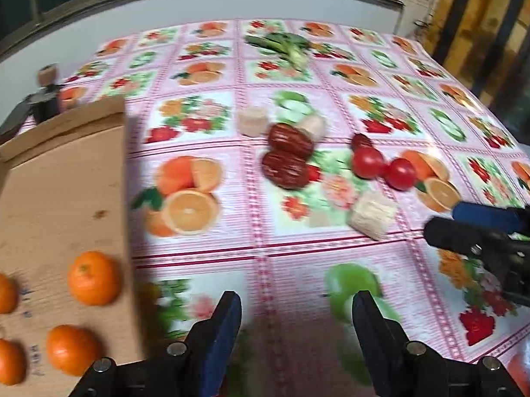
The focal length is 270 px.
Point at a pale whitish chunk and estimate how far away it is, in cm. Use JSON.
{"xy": [373, 213], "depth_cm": 18.1}
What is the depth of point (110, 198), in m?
0.187
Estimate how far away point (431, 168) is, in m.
0.270
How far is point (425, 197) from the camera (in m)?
0.242
